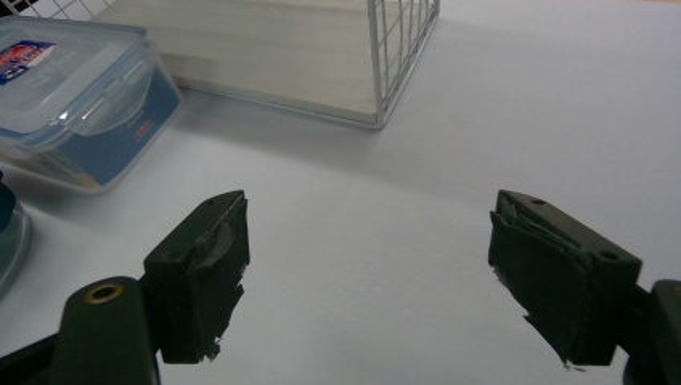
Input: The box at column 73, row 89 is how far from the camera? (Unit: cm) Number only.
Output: 23.1
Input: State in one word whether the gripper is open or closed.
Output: open
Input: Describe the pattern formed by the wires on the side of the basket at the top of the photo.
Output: a grid
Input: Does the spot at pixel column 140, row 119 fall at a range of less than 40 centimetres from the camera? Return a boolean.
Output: true
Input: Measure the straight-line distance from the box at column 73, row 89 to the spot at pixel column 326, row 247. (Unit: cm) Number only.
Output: 19.9
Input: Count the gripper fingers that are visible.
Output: two
